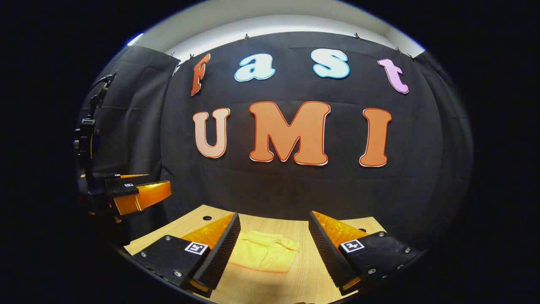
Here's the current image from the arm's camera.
Pixel (185,72) appears at a camera distance of 65.8 cm.
The scene depth at pixel (299,139) is 57.3 cm.
Along the camera's viewing axis, pixel (178,189) is 71.0 cm out.
